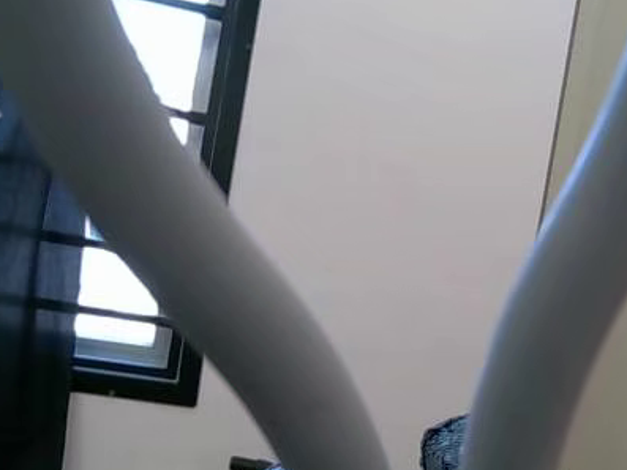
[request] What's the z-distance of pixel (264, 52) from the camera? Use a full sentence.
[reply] The range from the camera to pixel (264, 52) is 1.04 metres.
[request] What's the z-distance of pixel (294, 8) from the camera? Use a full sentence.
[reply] The range from the camera to pixel (294, 8) is 1.04 metres.
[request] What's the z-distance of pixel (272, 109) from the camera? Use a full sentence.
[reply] The range from the camera to pixel (272, 109) is 1.04 metres.
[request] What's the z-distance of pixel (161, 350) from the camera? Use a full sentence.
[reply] The range from the camera to pixel (161, 350) is 1.08 metres.
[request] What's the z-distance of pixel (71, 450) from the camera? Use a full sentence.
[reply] The range from the camera to pixel (71, 450) is 1.01 metres.
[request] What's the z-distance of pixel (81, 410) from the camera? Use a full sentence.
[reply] The range from the camera to pixel (81, 410) is 1.01 metres.
